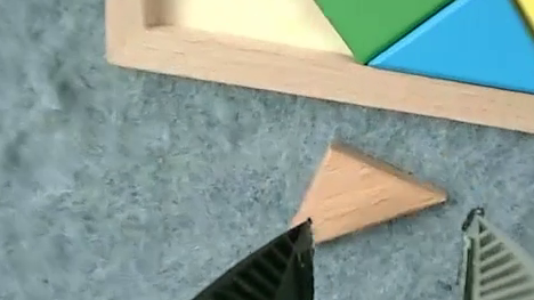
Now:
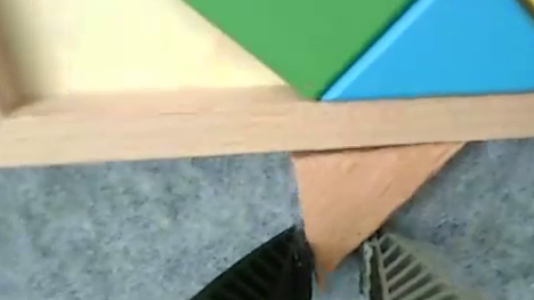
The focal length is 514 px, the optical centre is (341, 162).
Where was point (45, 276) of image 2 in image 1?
[118, 174]
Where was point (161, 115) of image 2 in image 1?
[251, 48]
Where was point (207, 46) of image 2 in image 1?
[295, 7]
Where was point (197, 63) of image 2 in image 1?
[285, 19]
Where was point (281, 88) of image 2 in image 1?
[340, 49]
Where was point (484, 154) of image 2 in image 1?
[485, 140]
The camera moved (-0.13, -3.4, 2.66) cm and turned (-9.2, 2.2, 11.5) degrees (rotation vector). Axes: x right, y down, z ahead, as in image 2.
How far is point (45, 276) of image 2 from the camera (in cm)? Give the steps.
In image 1: (118, 174)
Lens distortion: small
With the camera's turn undone = (118, 174) rotated by (9.2, -2.2, -11.5) degrees = (92, 138)
Parallax in y = 138 - 276 = -138 px
Pixels from centre = 138 - 162 = -24 px
Depth = (focal length * move down - pixels from centre * move ahead) / parallax = (514 * (-3.4) - (-24) * 2.66) / (-138) = (-1747.6 - (-63.84)) / (-138) = -1683.76 / (-138) = 12.2 cm
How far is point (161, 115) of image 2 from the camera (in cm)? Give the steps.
In image 1: (251, 48)
Lens distortion: small
With the camera's turn undone = (251, 48) rotated by (9.2, -2.2, -11.5) degrees = (195, -19)
Parallax in y = -19 - 115 = -134 px
Pixels from centre = -19 - 162 = -181 px
Depth = (focal length * move down - pixels from centre * move ahead) / parallax = (514 * (-3.4) - (-181) * 2.66) / (-134) = (-1747.6 - (-481.46)) / (-134) = -1266.14 / (-134) = 9.4 cm
